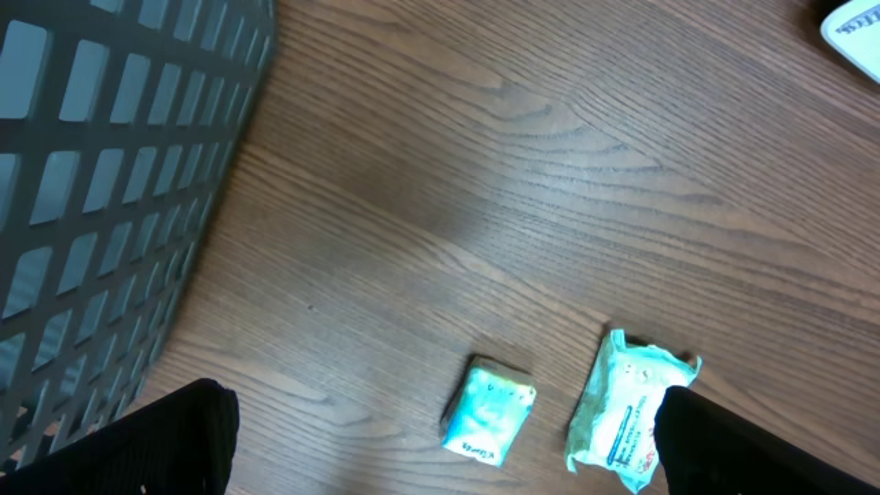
Query: Compared with the jaws, is the crinkled bag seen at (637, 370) on the left or the right?
Result: Right
Query: Determine how far the end effector tips are from the small teal packet seen at (490, 407). I need it in inches.
Result: 10.2 inches
Query: How far does the arm still need to advance before the fingertips are even with the crinkled bag? I need it in inches.
Result: 7.5 inches
